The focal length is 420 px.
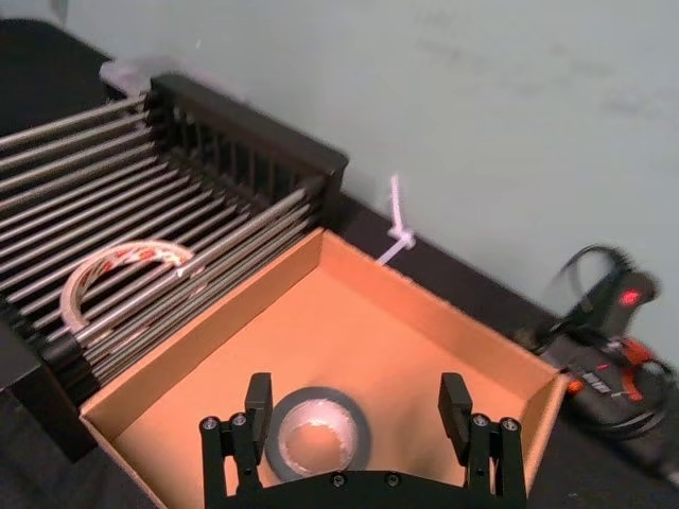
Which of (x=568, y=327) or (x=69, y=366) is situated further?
(x=568, y=327)

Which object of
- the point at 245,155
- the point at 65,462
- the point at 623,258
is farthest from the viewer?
the point at 245,155

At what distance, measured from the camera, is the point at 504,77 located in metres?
0.288

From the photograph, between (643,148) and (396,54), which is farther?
(396,54)

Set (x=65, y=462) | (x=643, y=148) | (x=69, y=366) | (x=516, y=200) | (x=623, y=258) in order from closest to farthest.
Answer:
(x=69, y=366)
(x=65, y=462)
(x=643, y=148)
(x=623, y=258)
(x=516, y=200)

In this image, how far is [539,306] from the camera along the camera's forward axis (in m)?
0.351

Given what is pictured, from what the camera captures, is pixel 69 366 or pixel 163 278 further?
pixel 163 278

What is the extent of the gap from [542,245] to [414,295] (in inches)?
4.69

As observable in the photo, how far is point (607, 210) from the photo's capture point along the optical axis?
0.947 ft

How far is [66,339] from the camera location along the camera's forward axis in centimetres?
18.8

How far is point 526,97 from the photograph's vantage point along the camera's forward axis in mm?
286

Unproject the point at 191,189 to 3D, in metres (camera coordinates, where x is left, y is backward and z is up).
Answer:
(0.140, -0.387, 0.066)

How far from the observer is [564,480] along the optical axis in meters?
0.250

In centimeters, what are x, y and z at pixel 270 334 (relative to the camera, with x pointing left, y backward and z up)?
(5.1, -29.8, -5.3)

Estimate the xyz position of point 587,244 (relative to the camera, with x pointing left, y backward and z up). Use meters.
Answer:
(-0.183, -0.310, 0.012)

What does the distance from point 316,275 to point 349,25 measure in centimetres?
20.9

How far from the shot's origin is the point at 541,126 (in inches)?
11.38

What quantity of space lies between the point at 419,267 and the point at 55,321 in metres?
0.277

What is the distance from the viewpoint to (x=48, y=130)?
0.320m

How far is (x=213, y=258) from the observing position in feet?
0.804

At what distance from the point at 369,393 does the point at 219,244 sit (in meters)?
0.136

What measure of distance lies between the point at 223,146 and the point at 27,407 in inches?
10.63

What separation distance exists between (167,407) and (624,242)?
325 millimetres
